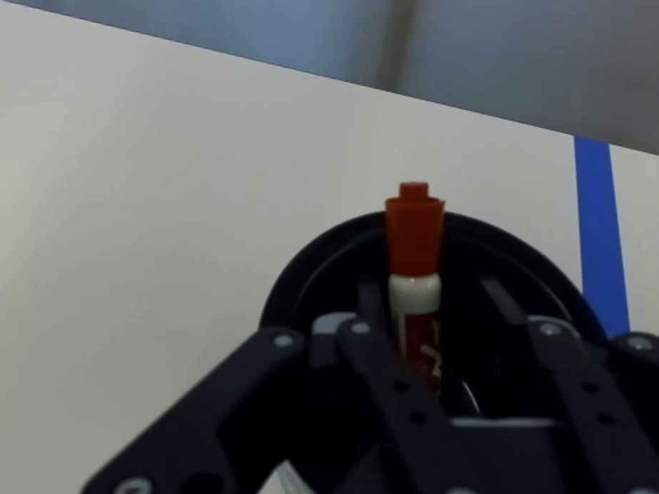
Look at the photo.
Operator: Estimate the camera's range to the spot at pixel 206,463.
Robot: 3.4 inches.
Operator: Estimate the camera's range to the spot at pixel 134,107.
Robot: 12.8 inches.
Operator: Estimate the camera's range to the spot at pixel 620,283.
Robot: 11.2 inches.
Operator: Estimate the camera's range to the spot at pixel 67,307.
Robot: 9.7 inches.
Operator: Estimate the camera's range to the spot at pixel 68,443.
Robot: 8.4 inches.
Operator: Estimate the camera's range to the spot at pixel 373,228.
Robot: 6.7 inches.
